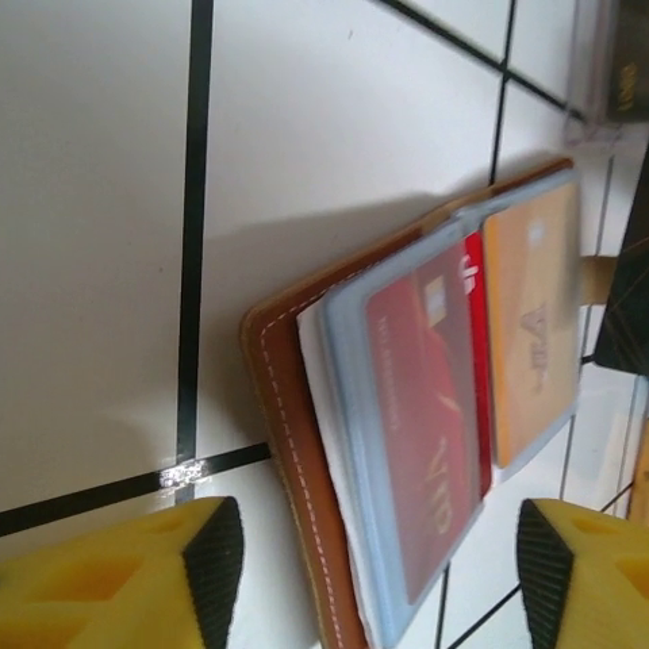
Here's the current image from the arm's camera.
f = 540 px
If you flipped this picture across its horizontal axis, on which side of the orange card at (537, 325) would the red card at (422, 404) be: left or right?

left

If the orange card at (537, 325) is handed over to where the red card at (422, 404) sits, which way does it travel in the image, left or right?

left

